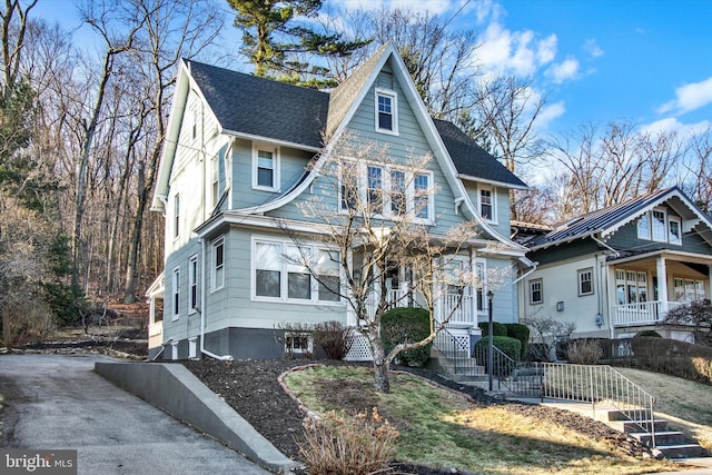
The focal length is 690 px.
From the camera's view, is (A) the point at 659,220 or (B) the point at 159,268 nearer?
(A) the point at 659,220

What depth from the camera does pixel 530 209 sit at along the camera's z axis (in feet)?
147

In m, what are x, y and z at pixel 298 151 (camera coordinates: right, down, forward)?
(-1.57, -2.35, 18.98)

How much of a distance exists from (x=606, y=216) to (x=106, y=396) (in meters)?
21.2

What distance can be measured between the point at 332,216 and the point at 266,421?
590 cm

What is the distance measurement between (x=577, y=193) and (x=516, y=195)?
157 inches

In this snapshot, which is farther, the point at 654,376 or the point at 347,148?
the point at 654,376

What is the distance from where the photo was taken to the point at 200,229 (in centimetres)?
1817

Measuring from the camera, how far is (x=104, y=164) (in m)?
42.0

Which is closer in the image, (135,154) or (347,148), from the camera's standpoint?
(347,148)

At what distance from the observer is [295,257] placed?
1803cm

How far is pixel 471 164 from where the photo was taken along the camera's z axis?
23109 millimetres

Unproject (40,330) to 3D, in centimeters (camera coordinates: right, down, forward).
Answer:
(-1177, 349, 2586)

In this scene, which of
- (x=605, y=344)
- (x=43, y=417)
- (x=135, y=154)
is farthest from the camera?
(x=135, y=154)

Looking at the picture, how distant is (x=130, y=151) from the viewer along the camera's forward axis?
135 feet

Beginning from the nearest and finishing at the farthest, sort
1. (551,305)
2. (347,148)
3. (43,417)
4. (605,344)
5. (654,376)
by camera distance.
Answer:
1. (43,417)
2. (347,148)
3. (654,376)
4. (605,344)
5. (551,305)

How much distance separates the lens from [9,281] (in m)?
23.0

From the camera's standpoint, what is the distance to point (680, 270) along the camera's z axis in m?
29.2

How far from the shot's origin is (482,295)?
21.7 meters

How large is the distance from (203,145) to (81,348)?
10.0 metres

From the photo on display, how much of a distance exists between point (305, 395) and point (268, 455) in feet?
9.63

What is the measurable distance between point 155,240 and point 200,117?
977 inches

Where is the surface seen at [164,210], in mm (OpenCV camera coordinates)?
(-7072, -984, 25531)
